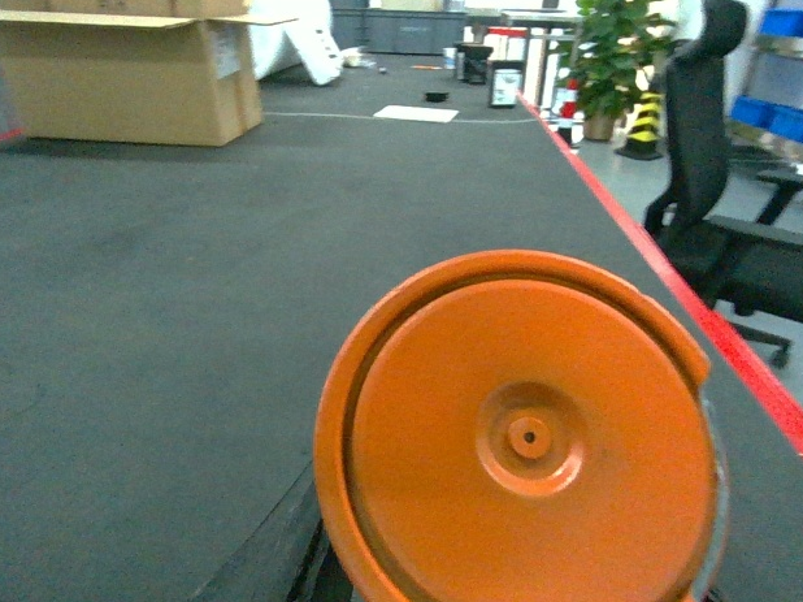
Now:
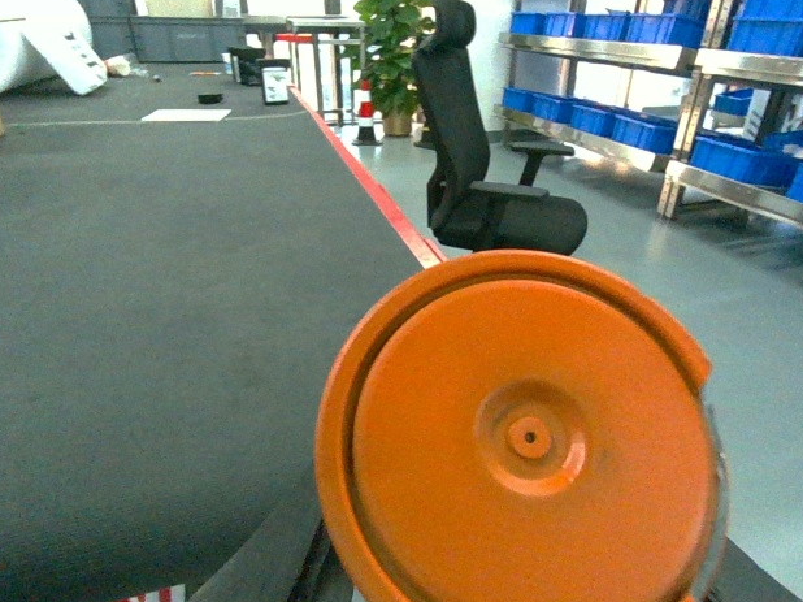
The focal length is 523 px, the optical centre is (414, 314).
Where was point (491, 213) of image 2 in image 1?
[727, 254]
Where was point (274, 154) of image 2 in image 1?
[509, 167]
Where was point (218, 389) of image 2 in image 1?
hidden
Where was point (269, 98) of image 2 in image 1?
[496, 100]
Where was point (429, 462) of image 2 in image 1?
moved
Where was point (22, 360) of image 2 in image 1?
[291, 390]
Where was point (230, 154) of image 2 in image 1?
[463, 162]
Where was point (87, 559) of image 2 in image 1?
out of view
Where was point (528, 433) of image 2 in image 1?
moved
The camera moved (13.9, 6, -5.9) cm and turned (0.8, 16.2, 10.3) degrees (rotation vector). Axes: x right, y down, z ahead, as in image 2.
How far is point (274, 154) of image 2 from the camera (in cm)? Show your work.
Same point in image 1: (509, 167)
Lens distortion: small
With the camera's turn undone = (509, 167) rotated by (-0.8, -16.2, -10.3) degrees = (334, 174)
Shift in x = 334 - 274 = 60 px
Pixels from centre = 334 - 414 = -80 px
Depth = (focal length * move right - pixels from centre * move ahead) / shift = (523 * 13.9 - (-80) * (-5.9)) / 60 = (7269.7 - 472) / 60 = 6797.7 / 60 = 113.3 cm
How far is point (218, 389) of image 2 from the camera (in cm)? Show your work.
Same point in image 1: hidden, so can't triangulate
Estimated depth ≈ 44.8 cm
